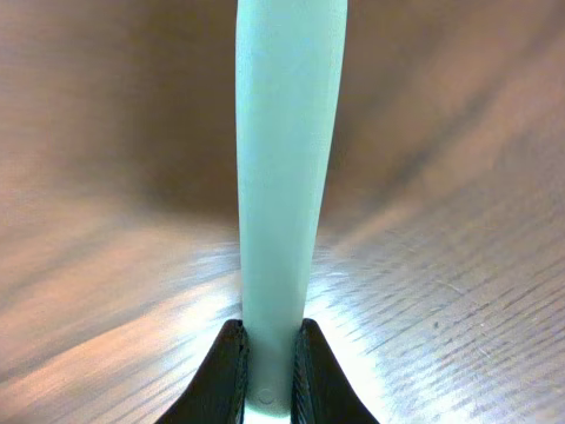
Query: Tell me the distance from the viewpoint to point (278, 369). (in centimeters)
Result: The camera is 8.4 centimeters from point (278, 369).
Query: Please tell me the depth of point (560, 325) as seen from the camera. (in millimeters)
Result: It's 138 millimeters away.
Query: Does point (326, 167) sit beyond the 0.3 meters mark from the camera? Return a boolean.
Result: False
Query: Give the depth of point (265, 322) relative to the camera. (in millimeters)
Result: Its depth is about 86 millimeters.
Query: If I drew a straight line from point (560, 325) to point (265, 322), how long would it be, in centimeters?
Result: 11.6 centimeters or so.
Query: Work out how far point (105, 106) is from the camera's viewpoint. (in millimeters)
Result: The camera is 124 millimeters from point (105, 106).
